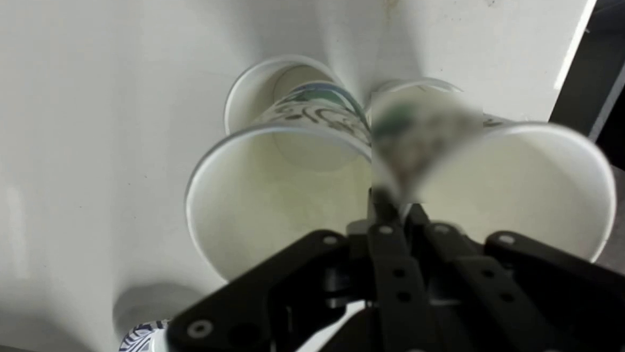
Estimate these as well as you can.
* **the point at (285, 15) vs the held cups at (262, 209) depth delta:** 14.7 centimetres
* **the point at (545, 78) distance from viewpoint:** 35.8 centimetres
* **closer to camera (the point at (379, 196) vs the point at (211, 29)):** the point at (379, 196)
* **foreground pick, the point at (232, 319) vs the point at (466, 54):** the point at (232, 319)
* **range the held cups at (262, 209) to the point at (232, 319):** 12.9 centimetres
